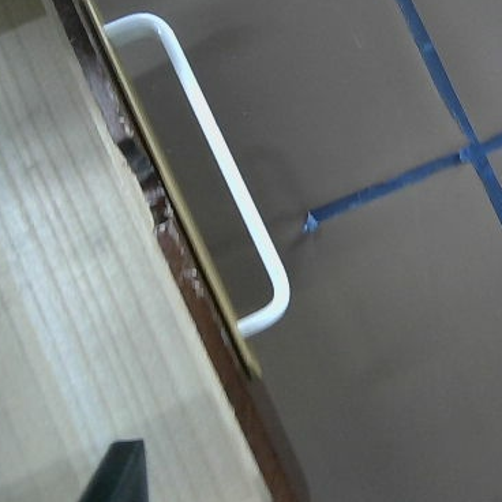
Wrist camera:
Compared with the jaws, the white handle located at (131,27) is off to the left.
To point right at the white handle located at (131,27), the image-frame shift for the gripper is up.
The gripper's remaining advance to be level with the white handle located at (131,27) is 16.9 cm.
